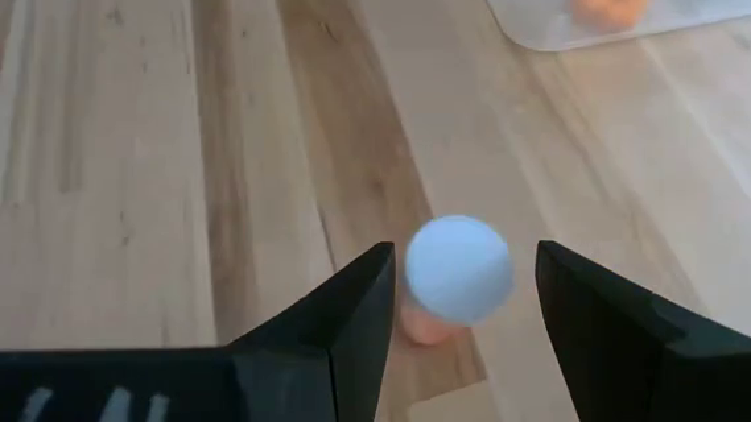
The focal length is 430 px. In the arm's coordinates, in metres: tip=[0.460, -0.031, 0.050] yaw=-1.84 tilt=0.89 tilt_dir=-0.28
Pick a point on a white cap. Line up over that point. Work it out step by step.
White cap: pixel (458, 268)
Going straight down, the gripper lands at: (475, 256)
Error right in the image ≈ -0.006 m
Error up in the image ≈ -0.006 m
Image right, in the arm's axes = (cos(yaw), sin(yaw)) = (cos(-1.84), sin(-1.84)) = (-0.266, -0.964)
Image up, in the arm's axes = (-sin(yaw), cos(yaw)) = (0.964, -0.266)
Move = error right × image right + error up × image up = -0.006 × (-0.266, -0.964) + (-0.006) × (0.964, -0.266) = (-0.004, 0.007) m
Goal = tip + move = (0.460, -0.031) + (-0.004, 0.007) = (0.456, -0.024) m
Distance to move = √((-0.004)² + 0.007²) = 0.008 m
Lined up to begin with (within 0.02 m)? 0.008 < 0.02, so yes
